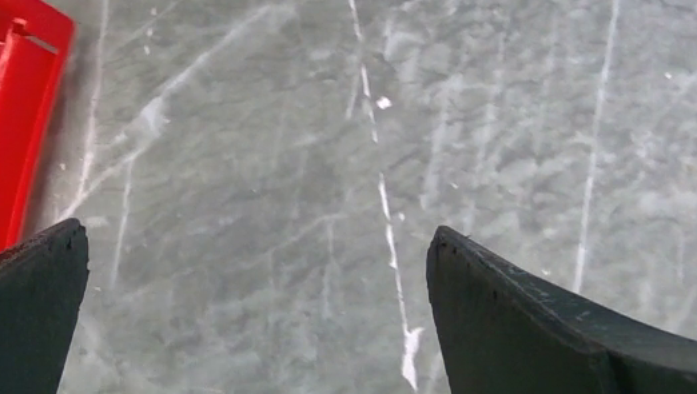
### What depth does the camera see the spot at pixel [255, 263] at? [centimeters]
About 28.2 cm from the camera.

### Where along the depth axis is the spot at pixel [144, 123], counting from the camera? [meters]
Looks like 0.263 m.

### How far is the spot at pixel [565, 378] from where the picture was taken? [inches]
3.2 in from the camera.

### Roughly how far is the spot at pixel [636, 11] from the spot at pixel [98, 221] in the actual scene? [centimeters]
I'd say 34.8 cm.

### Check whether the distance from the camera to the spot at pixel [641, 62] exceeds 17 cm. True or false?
true

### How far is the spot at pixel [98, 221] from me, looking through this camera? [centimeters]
About 25.4 cm.

